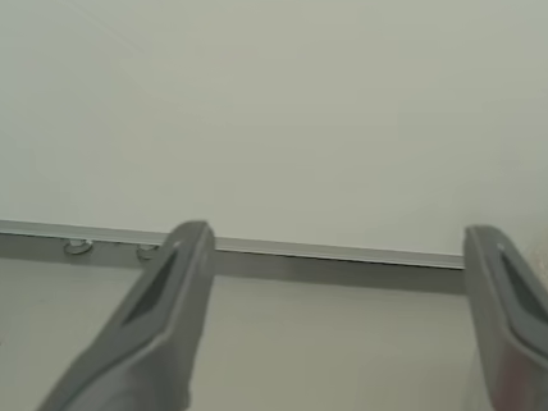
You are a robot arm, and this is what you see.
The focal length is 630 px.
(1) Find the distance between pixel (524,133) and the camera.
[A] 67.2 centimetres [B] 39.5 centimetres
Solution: [A] 67.2 centimetres
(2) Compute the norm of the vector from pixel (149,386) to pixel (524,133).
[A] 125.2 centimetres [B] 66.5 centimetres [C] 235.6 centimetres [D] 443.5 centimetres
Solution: [B] 66.5 centimetres
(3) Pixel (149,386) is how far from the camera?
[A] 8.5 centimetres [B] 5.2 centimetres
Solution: [A] 8.5 centimetres
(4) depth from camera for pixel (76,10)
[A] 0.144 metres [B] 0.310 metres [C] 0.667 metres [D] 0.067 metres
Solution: [C] 0.667 metres
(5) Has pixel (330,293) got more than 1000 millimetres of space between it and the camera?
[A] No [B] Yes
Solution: [A] No
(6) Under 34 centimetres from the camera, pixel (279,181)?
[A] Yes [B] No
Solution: [B] No
